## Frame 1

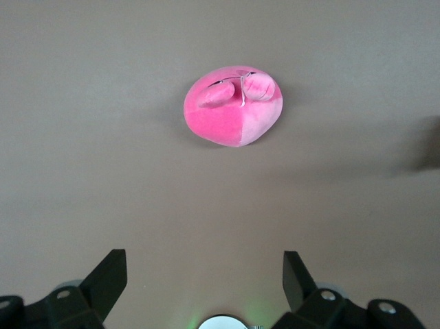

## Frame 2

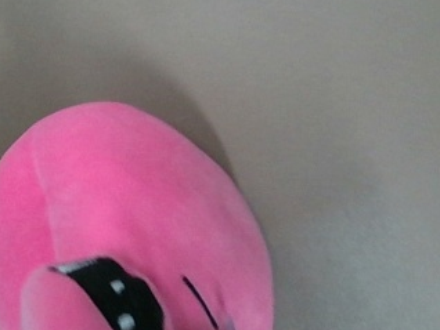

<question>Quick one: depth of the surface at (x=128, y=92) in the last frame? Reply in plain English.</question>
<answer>Estimated at 31.4 centimetres.</answer>
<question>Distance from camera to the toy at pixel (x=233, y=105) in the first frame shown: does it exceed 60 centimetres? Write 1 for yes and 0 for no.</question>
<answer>0</answer>
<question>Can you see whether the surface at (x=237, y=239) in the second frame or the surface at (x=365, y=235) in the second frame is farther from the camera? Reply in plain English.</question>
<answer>It would be the surface at (x=365, y=235) in the second frame.</answer>
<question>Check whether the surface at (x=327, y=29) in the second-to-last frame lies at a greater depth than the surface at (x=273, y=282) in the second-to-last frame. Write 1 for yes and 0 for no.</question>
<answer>0</answer>
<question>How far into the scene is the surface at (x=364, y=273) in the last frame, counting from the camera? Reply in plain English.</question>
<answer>The camera is 34.6 centimetres from the surface at (x=364, y=273) in the last frame.</answer>
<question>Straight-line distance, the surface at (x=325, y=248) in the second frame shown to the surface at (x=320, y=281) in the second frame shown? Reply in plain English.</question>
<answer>About 2.4 centimetres apart.</answer>
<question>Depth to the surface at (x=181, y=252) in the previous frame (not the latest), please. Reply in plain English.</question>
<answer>64.8 centimetres, roughly.</answer>
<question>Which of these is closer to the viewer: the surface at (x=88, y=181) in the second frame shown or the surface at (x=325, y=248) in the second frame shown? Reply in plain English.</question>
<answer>The surface at (x=88, y=181) in the second frame shown is closest.</answer>
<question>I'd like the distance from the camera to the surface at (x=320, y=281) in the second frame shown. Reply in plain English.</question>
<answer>34.9 centimetres, roughly.</answer>
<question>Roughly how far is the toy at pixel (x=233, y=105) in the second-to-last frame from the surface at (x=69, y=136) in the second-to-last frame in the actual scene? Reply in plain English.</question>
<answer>Straight line: 40.1 centimetres.</answer>
